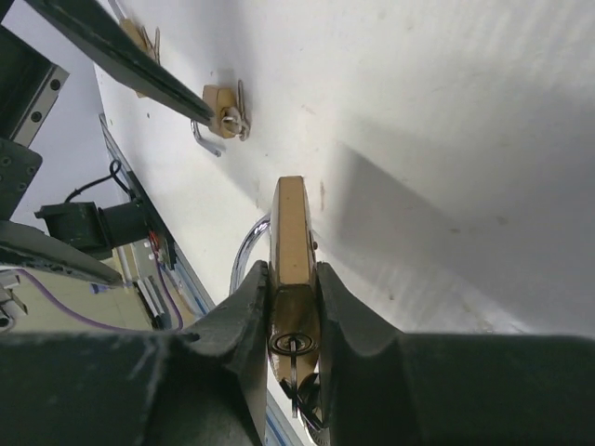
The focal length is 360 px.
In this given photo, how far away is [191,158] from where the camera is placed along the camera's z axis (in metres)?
0.33

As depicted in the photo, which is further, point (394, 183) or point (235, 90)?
point (235, 90)

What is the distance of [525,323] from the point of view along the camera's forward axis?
109 millimetres

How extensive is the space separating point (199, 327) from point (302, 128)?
118 millimetres

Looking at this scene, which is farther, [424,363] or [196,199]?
[196,199]

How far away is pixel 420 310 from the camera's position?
0.14m

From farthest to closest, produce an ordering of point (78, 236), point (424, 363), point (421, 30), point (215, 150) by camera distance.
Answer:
point (78, 236) → point (215, 150) → point (421, 30) → point (424, 363)

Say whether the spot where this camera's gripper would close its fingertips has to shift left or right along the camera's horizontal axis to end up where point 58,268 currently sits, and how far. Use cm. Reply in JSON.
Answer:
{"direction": "left", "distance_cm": 10.9}

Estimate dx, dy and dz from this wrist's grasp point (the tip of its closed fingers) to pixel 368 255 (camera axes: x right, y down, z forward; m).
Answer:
(0.032, -0.005, 0.012)

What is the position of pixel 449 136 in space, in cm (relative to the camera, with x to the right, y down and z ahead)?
(4.7, -2.8, 11.2)

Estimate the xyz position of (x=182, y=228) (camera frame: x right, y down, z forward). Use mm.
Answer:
(-137, 3, 426)

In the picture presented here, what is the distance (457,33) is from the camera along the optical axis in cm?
10.0

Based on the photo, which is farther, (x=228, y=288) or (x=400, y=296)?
(x=228, y=288)

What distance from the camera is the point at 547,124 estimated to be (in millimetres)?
89

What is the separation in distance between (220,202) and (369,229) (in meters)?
0.17

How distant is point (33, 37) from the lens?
1.999 ft

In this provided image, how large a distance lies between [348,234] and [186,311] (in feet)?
1.48

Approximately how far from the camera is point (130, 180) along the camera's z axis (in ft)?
1.96

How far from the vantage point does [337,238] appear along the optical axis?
0.18 meters

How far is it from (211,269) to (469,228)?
30.5 centimetres

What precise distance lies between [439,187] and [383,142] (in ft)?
0.09

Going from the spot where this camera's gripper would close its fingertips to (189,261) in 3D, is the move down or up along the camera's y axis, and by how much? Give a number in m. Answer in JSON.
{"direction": "down", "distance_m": 0.027}

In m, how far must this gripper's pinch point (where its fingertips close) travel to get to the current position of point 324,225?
0.04

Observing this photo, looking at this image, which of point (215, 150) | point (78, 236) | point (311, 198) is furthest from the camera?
point (78, 236)

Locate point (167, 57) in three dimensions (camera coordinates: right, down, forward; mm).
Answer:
(-109, -140, 299)

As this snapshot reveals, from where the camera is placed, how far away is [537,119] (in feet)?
0.30

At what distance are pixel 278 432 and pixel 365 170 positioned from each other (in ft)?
1.01
